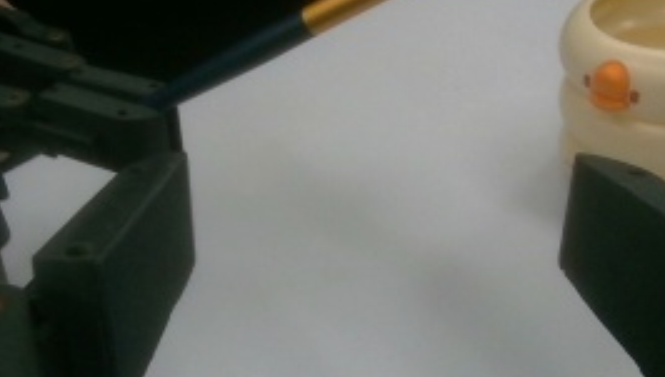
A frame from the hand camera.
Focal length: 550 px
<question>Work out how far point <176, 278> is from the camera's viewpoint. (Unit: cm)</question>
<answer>about 8.9 cm</answer>
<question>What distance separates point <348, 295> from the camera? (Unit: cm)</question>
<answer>about 29.6 cm</answer>
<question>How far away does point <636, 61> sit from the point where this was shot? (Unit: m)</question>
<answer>about 0.228 m</answer>
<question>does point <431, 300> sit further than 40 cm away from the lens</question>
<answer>no</answer>
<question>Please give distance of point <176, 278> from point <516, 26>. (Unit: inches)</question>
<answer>about 17.3 in</answer>
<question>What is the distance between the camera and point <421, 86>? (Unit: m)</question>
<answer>about 0.427 m</answer>
